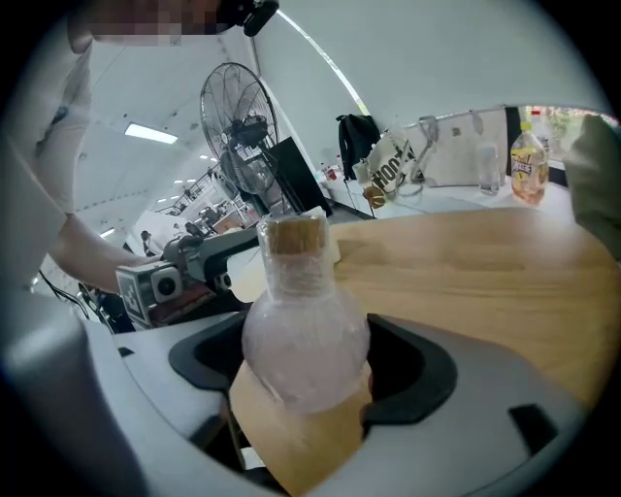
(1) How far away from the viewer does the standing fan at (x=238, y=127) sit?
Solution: 65.7 cm
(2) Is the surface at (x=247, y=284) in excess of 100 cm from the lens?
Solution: no
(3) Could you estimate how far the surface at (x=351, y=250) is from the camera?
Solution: 32.1 cm
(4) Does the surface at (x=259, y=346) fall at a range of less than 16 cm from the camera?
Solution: yes
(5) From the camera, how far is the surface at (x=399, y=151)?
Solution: 57.9 cm
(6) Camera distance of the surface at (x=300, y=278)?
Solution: 7.5 cm
